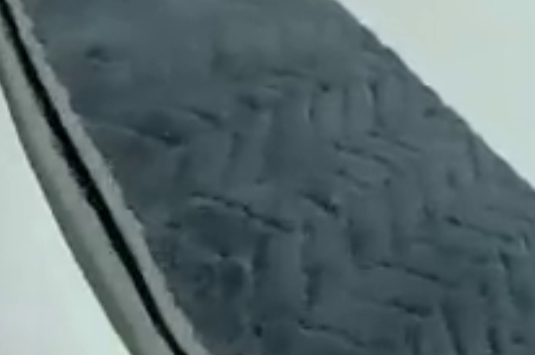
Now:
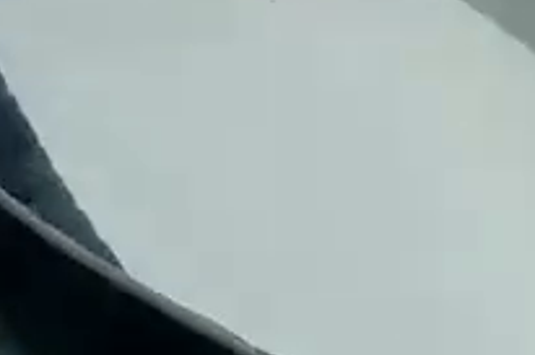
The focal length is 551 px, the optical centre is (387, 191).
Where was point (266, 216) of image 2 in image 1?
[436, 14]
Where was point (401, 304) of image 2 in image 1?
out of view
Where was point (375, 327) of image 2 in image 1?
[530, 93]
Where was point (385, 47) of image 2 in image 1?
out of view
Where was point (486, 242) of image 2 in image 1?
out of view
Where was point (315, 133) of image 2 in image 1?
out of view
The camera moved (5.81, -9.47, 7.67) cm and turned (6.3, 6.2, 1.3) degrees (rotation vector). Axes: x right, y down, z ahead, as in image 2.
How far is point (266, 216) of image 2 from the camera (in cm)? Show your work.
Match in image 1: (436, 14)
Lens distortion: too large to triangulate
Depth ≈ 29.7 cm
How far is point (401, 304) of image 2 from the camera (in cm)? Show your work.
Match in image 1: out of view, so can't triangulate
Depth ≈ 29.6 cm
